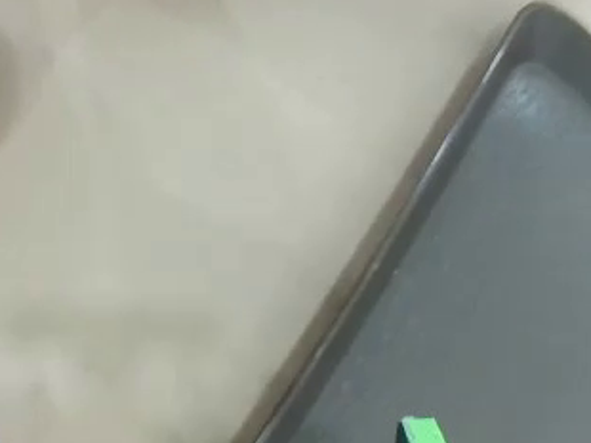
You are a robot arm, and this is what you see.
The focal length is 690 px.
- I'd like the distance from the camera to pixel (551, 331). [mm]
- I'd say 319 millimetres.
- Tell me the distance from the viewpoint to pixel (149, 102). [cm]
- I'd say 28.9 centimetres.
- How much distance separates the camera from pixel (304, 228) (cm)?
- The depth is 29.7 centimetres.
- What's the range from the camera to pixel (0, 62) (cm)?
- The depth is 27.4 centimetres.
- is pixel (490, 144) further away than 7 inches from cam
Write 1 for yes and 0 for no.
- 1
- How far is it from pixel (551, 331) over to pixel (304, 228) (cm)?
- Best guess: 13.3 centimetres.
